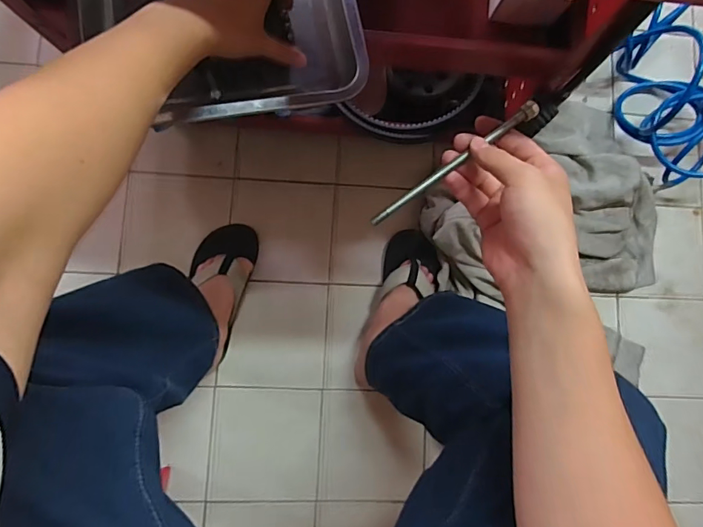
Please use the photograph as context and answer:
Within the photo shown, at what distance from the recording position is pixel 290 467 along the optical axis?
2.923 ft

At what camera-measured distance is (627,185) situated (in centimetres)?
83.9

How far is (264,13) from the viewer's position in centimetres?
44.0

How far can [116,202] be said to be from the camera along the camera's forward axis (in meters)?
0.873

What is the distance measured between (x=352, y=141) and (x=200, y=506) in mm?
723

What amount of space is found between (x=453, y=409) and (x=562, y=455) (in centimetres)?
20.3

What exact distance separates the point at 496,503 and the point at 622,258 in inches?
26.75

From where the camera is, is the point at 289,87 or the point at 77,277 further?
the point at 77,277

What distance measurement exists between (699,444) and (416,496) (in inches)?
29.54

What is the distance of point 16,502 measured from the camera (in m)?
0.341

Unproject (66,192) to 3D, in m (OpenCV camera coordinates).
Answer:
(-0.163, -0.042, 0.270)

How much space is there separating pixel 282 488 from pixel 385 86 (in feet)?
2.461

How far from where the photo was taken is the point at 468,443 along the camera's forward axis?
1.506 feet

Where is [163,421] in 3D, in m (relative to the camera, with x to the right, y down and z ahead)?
(-0.330, 0.275, 0.859)

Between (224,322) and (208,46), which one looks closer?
(208,46)

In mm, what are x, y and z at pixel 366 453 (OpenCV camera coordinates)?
(31, 340, 868)

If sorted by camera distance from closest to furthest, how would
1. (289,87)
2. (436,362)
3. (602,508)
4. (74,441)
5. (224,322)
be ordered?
(602,508) < (74,441) < (289,87) < (436,362) < (224,322)

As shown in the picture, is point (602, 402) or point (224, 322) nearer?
point (602, 402)

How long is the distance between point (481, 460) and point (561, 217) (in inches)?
9.46

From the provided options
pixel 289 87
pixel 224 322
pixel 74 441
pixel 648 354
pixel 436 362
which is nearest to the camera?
pixel 74 441

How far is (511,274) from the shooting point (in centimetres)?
33.4

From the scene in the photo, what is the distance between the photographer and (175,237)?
0.882 m

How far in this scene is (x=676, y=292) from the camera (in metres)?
0.910
